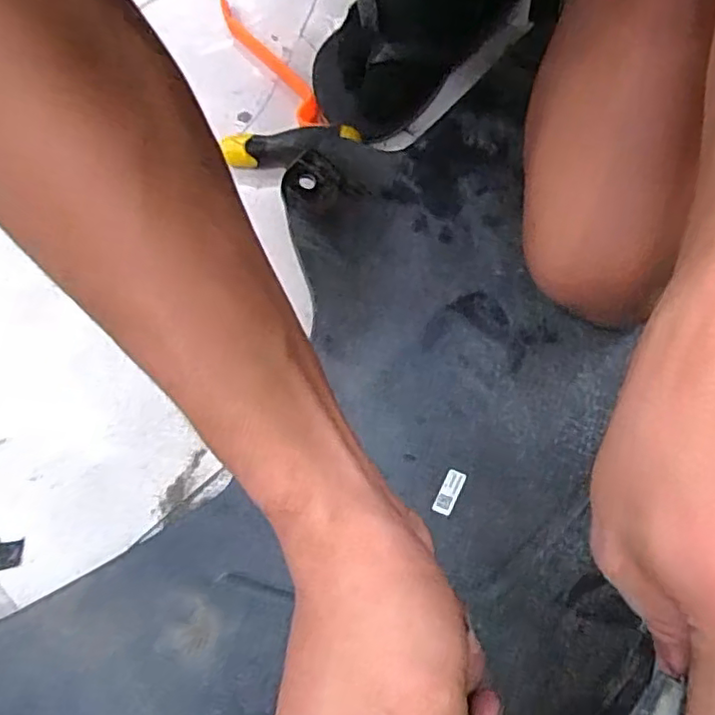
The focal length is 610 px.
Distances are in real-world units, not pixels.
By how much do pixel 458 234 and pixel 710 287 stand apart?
29.4 cm

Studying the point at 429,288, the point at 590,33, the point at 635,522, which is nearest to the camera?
the point at 635,522

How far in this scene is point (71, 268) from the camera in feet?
0.754

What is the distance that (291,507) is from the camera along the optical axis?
0.705ft

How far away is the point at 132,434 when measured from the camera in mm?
444

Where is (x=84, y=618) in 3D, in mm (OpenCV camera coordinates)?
(-150, 150, 374)

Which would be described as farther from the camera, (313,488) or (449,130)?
(449,130)

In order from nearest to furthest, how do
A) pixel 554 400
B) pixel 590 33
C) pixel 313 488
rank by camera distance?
pixel 313 488, pixel 590 33, pixel 554 400

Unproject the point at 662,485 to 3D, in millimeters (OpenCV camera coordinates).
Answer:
(97, 41, 176)

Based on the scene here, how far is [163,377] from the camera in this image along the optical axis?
8.98 inches

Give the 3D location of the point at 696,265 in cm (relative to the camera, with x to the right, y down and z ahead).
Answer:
(11.8, -3.2, 19.3)

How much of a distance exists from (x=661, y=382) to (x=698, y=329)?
0.070 feet

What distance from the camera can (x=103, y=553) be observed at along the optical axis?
0.411m

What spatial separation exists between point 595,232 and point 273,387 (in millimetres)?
228

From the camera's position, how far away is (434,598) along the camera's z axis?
206 millimetres

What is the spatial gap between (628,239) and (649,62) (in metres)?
0.095

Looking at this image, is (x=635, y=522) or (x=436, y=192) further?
(x=436, y=192)

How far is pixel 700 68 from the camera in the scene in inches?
12.04

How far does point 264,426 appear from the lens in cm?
22.0

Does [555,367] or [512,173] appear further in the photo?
[512,173]

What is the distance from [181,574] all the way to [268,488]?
199 millimetres

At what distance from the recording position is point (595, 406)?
0.401 m

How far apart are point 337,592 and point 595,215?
26.2 centimetres
